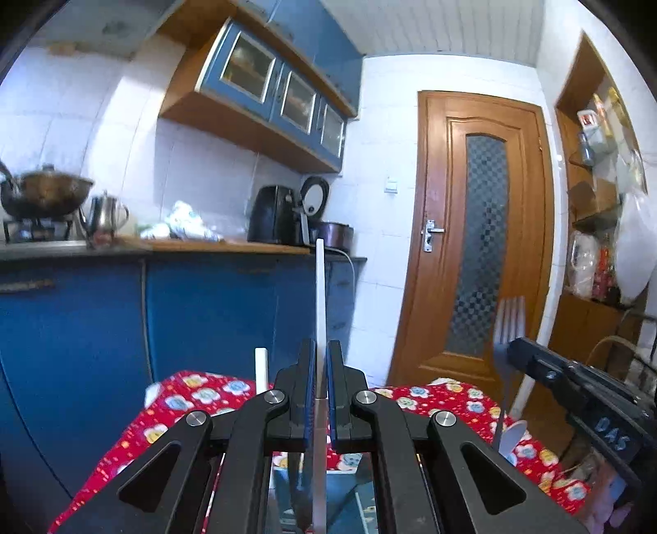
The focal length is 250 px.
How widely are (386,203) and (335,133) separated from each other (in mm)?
546

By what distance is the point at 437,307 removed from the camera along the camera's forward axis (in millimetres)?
1308

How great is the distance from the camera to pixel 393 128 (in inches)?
53.41

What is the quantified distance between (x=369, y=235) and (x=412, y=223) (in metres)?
0.268

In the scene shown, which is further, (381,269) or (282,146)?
(381,269)

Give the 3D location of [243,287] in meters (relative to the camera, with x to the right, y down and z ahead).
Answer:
(-0.230, 0.017, 0.712)

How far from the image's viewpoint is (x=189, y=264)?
53.4cm

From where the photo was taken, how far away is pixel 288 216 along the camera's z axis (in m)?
1.120

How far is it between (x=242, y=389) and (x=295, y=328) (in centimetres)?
63.8

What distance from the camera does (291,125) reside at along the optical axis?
1020 mm

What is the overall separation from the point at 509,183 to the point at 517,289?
592 mm

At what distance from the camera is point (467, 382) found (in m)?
1.230

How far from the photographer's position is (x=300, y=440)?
0.067 meters

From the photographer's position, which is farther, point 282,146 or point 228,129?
point 282,146

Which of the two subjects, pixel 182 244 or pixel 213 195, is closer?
pixel 182 244

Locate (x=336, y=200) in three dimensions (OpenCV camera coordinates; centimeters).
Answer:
(9.0, -52.2, 157.4)

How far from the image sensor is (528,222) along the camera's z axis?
3.375 feet
